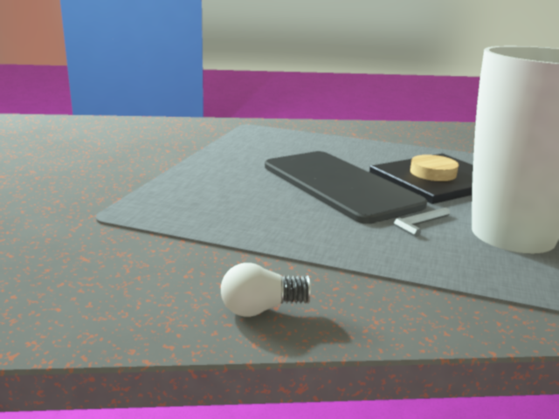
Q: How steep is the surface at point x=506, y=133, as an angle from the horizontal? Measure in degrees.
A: about 85 degrees
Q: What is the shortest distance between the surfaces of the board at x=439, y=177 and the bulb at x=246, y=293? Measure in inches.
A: about 8 inches
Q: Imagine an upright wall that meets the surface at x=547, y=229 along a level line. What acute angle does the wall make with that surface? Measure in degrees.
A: about 9 degrees
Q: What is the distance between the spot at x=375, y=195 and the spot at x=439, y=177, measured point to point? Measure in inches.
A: about 3 inches
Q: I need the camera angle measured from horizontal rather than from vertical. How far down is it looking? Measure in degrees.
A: about 24 degrees
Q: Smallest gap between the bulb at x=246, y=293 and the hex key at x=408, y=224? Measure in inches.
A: about 5 inches
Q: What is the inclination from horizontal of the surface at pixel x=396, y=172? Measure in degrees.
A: about 1 degree
